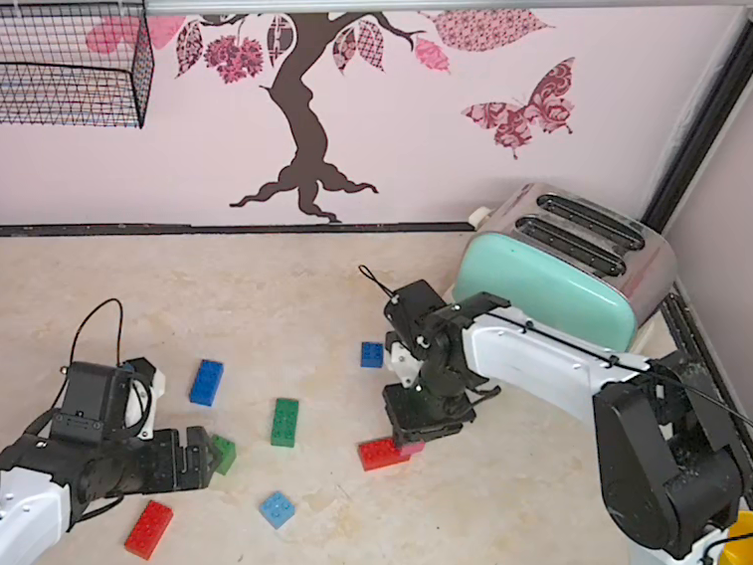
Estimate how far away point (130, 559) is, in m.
0.882
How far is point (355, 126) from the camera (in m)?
1.150
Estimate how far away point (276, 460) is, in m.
0.960
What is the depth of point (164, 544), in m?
0.898
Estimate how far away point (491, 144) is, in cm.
117.6
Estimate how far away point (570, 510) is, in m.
0.920
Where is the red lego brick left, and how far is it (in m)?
(144, 537), 0.883 m
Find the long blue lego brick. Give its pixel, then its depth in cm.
(206, 390), 101.4 cm
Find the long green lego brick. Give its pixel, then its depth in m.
(283, 411), 1.000 m
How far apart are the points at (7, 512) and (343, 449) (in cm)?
52.2
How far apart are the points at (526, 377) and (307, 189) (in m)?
0.662
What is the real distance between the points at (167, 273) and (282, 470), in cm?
39.2
